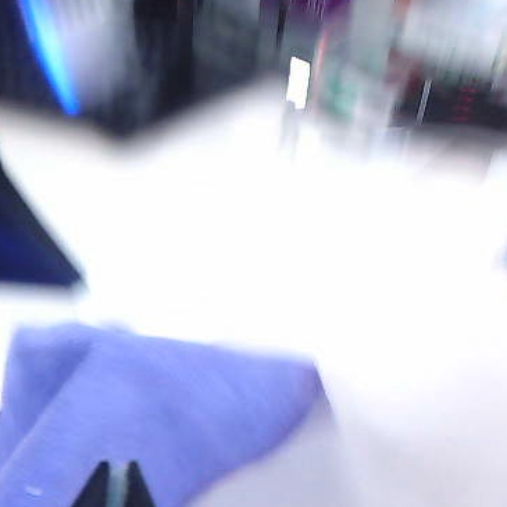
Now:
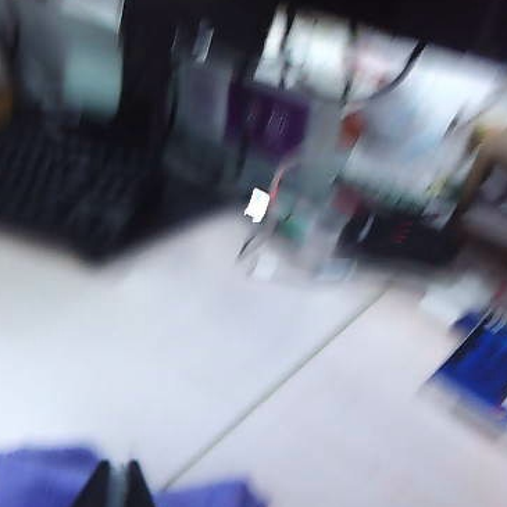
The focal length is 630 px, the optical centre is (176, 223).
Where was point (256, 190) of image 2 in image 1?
[295, 59]
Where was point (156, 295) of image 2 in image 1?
[188, 175]
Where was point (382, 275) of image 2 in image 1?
[441, 142]
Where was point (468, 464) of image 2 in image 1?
out of view
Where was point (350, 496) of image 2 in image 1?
[403, 379]
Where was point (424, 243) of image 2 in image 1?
[490, 109]
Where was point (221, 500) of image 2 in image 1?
[263, 383]
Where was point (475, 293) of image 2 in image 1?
out of view
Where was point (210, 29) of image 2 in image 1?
out of view
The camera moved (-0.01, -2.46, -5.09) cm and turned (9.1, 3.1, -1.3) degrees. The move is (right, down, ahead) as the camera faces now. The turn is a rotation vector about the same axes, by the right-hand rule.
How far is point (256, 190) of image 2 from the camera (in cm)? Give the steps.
Same point in image 1: (295, 59)
Lens distortion: small
Without the rotation = (295, 59) rotated by (-9.1, -3.1, 1.3) degrees = (260, 166)
Disparity in y = 166 - 190 = -24 px
Pixels from centre = 166 - 223 = -57 px
Depth = (focal length * move down - pixels from centre * move ahead) / disparity = (630 * (-2.46) - (-57) * (-5.09)) / (-24) = (-1549.8 - 290.13) / (-24) = -1839.93 / (-24) = 76.7 cm
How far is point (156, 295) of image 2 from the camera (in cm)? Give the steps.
Same point in image 1: (188, 175)
Lens distortion: small
Without the rotation = (188, 175) rotated by (-9.1, -3.1, 1.3) degrees = (154, 275)
Disparity in y = 275 - 295 = -20 px
Pixels from centre = 275 - 223 = 52 px
Depth = (focal length * move down - pixels from centre * move ahead) / disparity = (630 * (-2.46) - 52 * (-5.09)) / (-20) = (-1549.8 - (-264.68)) / (-20) = -1285.12 / (-20) = 64.3 cm
